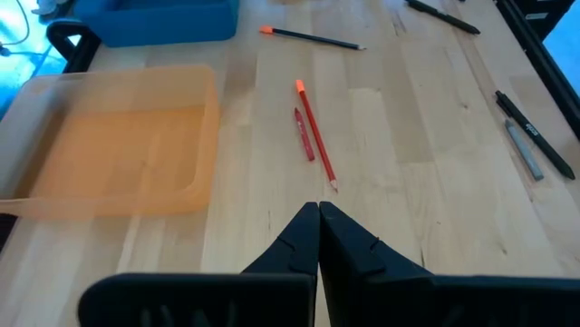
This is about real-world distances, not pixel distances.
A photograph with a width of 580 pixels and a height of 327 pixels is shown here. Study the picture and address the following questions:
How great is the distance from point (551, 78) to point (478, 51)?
10.6 centimetres

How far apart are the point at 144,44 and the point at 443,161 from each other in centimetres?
51.9

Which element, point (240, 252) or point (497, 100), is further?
point (497, 100)

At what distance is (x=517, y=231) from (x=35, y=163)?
1.983 feet

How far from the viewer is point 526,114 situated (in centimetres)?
39.6

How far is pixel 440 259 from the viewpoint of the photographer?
310 mm

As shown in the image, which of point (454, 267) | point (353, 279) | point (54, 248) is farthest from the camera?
point (54, 248)

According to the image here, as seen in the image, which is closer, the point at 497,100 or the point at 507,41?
the point at 497,100

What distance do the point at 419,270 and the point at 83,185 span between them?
17.23 inches

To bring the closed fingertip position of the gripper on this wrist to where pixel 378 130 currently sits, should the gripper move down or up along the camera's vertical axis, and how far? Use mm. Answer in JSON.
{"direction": "up", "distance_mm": 68}

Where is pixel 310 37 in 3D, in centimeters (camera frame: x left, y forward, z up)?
(-3.0, 49.4, 21.7)

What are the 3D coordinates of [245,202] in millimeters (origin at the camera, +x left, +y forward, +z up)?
(57, 357, -43)

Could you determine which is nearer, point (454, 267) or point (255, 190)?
point (454, 267)

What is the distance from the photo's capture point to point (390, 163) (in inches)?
14.62

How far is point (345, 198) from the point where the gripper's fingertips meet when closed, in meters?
0.249

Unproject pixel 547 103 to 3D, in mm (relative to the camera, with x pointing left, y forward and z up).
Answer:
(-356, 404, 89)

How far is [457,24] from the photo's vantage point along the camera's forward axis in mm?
489

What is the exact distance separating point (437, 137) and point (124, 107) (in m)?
0.451

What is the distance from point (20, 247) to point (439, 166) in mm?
514

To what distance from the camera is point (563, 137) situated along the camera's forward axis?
37.5 centimetres

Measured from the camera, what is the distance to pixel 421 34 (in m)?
0.489

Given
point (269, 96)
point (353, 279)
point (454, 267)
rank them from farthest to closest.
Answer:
1. point (269, 96)
2. point (454, 267)
3. point (353, 279)

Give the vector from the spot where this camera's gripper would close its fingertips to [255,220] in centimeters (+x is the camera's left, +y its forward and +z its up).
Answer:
(5.4, 23.5, -4.4)

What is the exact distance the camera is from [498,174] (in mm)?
354

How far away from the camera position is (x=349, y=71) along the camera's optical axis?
45.5 centimetres

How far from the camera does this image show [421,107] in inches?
16.22

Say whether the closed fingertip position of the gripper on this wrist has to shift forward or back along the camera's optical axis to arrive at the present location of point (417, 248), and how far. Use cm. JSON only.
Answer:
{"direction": "forward", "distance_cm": 20.8}
